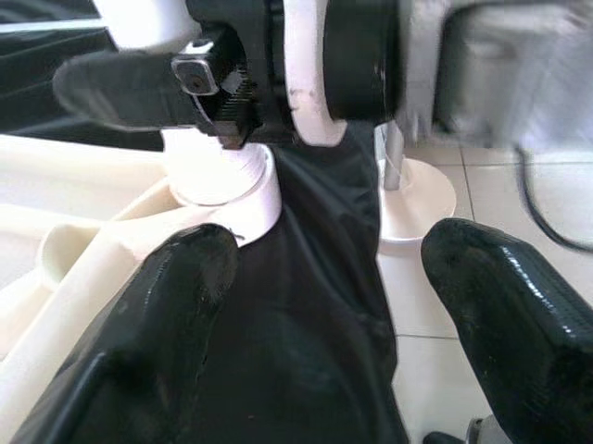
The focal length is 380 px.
Prompt: the depth at the spot at (536, 265)?
Response: 6.8 centimetres

Prompt: For the log: distance between the spot at (153, 81) and the spot at (226, 52)?
Response: 2.6 centimetres

Prompt: What's the depth of the spot at (153, 81) in this frame?
Response: 11.0 centimetres

